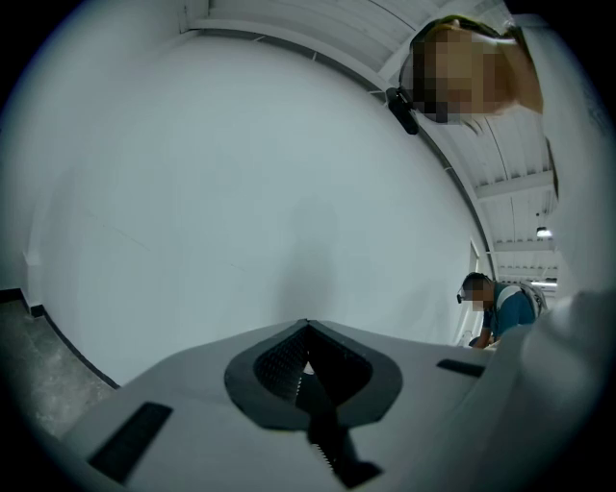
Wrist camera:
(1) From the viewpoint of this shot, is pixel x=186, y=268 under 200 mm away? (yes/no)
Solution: No
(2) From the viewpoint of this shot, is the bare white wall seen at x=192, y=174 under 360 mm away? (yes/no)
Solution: No
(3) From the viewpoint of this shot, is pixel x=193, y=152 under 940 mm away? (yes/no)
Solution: Yes
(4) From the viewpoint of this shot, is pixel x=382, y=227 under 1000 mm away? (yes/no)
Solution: Yes
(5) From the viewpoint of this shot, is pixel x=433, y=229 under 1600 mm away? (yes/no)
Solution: Yes
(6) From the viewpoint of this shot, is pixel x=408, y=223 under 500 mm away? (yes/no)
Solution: No
